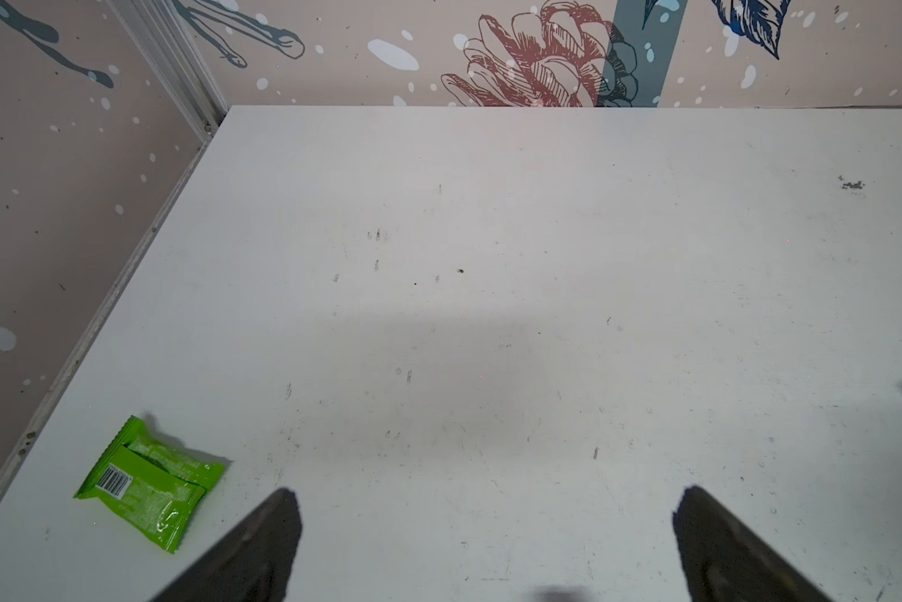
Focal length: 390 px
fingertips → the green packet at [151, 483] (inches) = 11.7
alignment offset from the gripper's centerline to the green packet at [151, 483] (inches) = left: 9.1, down: 5.7
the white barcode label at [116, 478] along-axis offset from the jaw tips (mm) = 120
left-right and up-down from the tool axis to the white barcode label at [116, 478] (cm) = left: 25.6, down: 14.4
